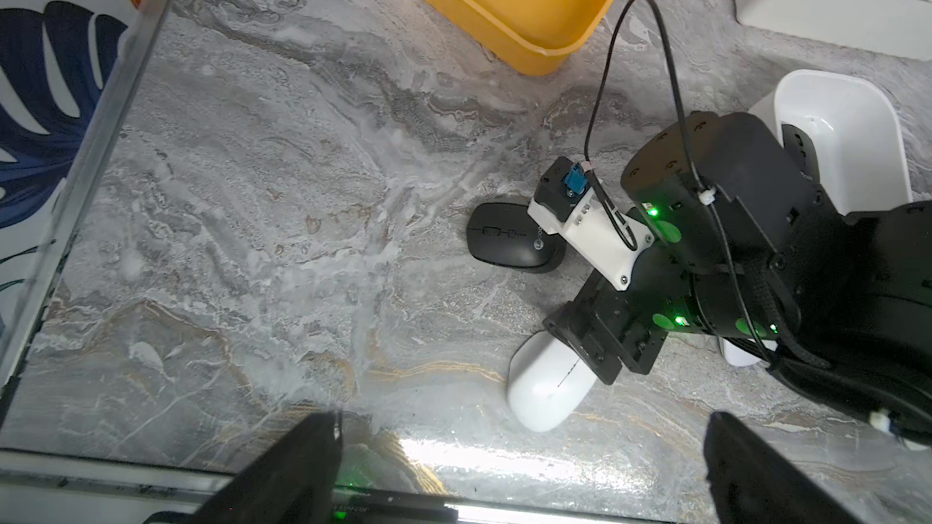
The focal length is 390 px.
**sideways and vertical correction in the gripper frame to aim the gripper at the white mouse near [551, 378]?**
2.5cm to the right; 18.5cm down

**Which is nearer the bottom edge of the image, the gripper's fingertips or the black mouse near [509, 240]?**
the gripper's fingertips

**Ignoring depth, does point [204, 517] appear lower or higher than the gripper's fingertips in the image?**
lower

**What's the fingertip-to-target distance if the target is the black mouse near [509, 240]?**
26.8cm

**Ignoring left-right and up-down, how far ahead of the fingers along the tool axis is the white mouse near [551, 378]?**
18.5cm

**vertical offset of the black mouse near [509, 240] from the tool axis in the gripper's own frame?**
9.2cm down

